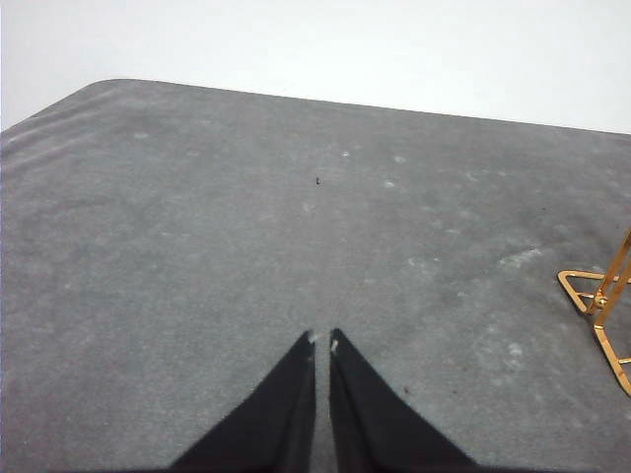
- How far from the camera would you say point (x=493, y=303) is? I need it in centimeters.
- Somewhere near 33.0 centimeters.
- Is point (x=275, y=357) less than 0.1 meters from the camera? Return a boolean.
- False
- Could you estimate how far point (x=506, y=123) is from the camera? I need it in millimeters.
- Roughly 696 millimeters.
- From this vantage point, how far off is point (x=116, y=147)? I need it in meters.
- That's 0.490 meters.
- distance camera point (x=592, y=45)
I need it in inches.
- I'd estimate 25.5 inches.
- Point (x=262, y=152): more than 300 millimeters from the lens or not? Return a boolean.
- True
